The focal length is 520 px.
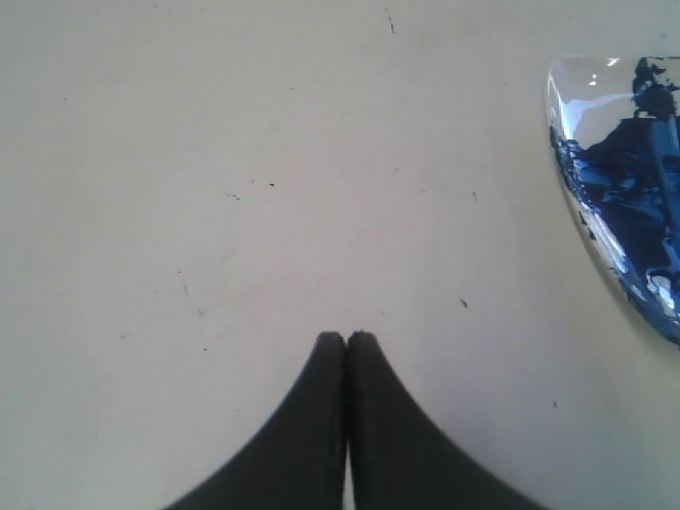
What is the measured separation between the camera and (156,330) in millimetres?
252

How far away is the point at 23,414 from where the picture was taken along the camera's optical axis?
0.226m

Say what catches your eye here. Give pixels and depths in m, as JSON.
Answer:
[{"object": "tabletop", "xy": [213, 160], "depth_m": 0.333}]

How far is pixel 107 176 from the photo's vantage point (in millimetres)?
324

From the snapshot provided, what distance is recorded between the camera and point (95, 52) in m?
0.419

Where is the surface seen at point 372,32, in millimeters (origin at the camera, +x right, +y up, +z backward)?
(28, 163, -431)

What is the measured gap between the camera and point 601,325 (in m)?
0.250

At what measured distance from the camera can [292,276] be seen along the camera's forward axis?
0.271m

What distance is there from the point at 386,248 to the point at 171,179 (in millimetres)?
141

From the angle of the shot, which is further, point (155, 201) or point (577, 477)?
point (155, 201)

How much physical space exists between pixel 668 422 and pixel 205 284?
21.8 centimetres

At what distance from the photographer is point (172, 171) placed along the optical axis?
1.072 ft

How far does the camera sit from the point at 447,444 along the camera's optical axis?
0.247 feet

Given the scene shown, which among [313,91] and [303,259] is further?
[313,91]

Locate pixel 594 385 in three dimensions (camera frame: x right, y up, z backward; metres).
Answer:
(0.112, -0.067, -0.231)

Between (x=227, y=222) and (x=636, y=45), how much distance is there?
0.348m

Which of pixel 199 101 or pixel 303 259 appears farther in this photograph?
pixel 199 101

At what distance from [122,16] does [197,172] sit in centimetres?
21.9
